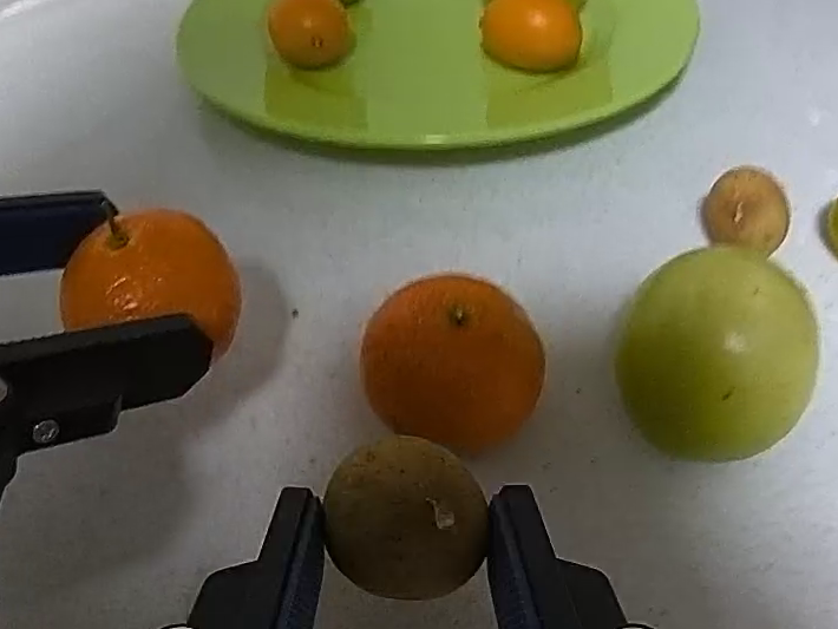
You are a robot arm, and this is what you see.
Prompt: Is pulling the brown round fruit near [404, 503] to the left in the photo a way to move it away from the green tomato near [719, 354]?
Response: Yes

Prompt: Would a coin placed midway between the brown round fruit near [404, 503] and the green tomato near [719, 354] be on the left of the green tomato near [719, 354] in the photo?
Response: Yes

Prompt: Starting a slow upward pan at the bottom of the picture, which would a viewer see before the other: the green tomato near [719, 354] or the brown round fruit near [404, 503]?
Response: The brown round fruit

Prompt: With y measured upward from the image's bottom edge, is the y of the green tomato near [719, 354] greater than the y of the brown round fruit near [404, 503]?
Response: Yes

